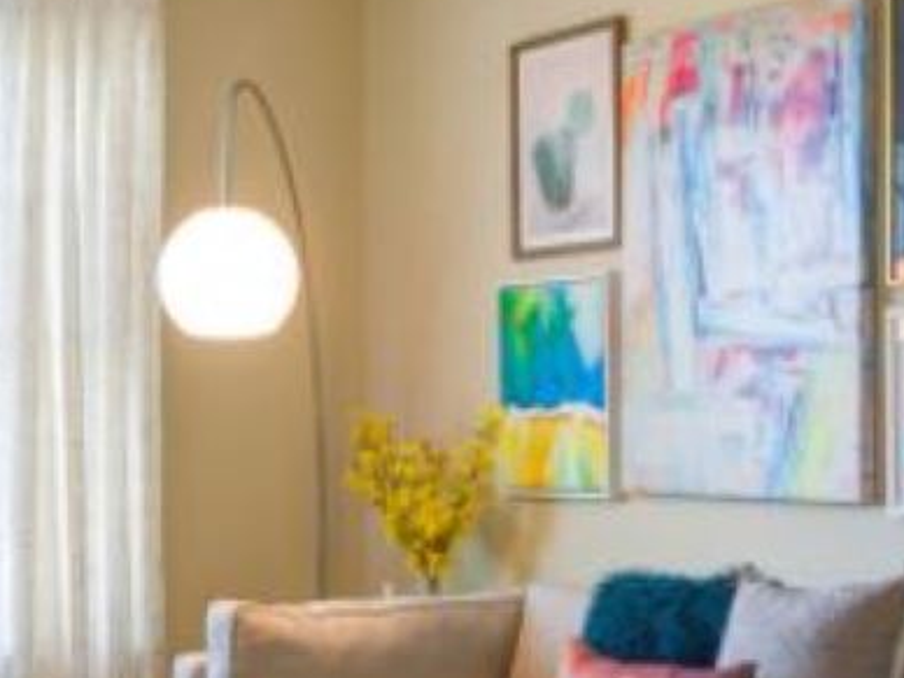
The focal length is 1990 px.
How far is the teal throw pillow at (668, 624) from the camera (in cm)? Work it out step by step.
Endpoints: (582, 617), (728, 619)
Physical size ≈ 28.7 cm
Size in pixels = √((728 − 582)² + (619 − 617)²) = 146 px
Depth = focal length × physical size ÷ size in pixels = 1990 × 28.7 ÷ 146 = 391.2 cm
